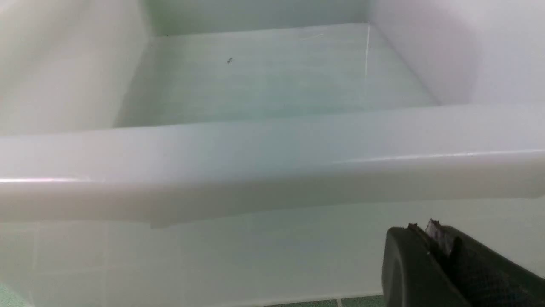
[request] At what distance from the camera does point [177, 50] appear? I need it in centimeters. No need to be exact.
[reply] ~55 centimeters.
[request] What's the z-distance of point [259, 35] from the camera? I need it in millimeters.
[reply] ~583 millimeters.
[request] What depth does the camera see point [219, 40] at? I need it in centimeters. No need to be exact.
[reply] ~57 centimeters.
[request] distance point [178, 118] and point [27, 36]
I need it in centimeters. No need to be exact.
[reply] ~17 centimeters.
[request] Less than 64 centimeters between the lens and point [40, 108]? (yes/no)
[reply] Yes.
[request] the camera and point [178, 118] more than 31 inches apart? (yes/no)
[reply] No.
